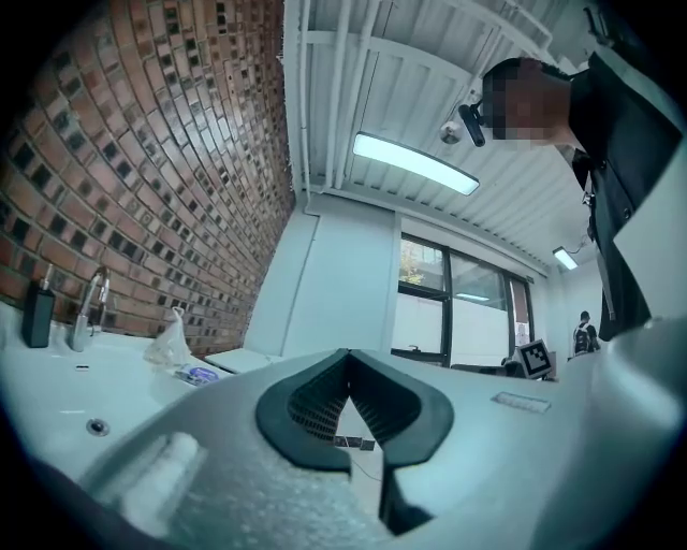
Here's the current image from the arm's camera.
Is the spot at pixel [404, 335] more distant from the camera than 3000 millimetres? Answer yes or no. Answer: no
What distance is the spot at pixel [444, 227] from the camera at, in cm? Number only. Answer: 209.7
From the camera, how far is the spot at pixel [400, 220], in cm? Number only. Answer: 203.9
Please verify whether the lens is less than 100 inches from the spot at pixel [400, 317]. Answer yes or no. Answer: yes
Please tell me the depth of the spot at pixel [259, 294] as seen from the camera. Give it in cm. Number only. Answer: 149.3
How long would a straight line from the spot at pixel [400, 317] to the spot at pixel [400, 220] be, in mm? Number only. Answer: 1257
